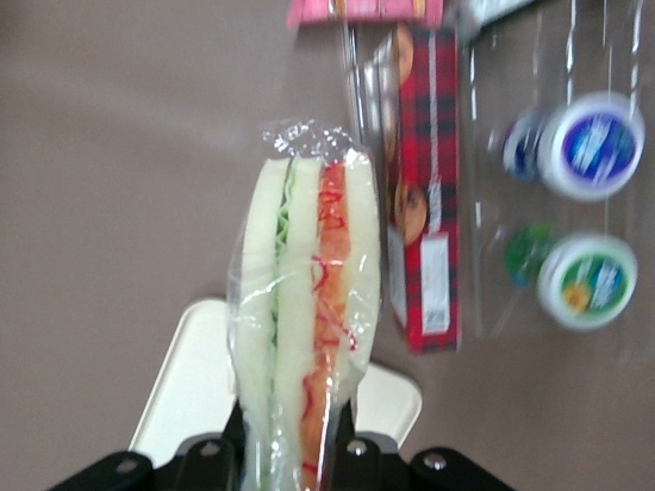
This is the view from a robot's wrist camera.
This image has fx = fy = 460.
Input: How far does the camera sit from the spot at pixel <223, 368>?
(A) 83 cm
(B) 48 cm
(C) 145 cm
(D) 252 cm
Output: (B) 48 cm
Input: Which has the larger depth value, the spot at pixel <369, 291> or the spot at pixel <460, 405>?
(A) the spot at pixel <460, 405>
(B) the spot at pixel <369, 291>
Output: (A) the spot at pixel <460, 405>
Input: Where along the depth axis is the spot at pixel <289, 123>, counting from the camera?
(A) 195 cm
(B) 91 cm
(C) 416 cm
(D) 43 cm
Output: (D) 43 cm
Input: how far the spot at pixel <460, 405> from the spot at pixel <289, 123>
(A) 34 cm
(B) 53 cm
Output: (A) 34 cm
Input: Work out how far the spot at pixel <170, 252> is from the camera's viewpoint.
(A) 26 cm
(B) 45 cm
Output: (B) 45 cm
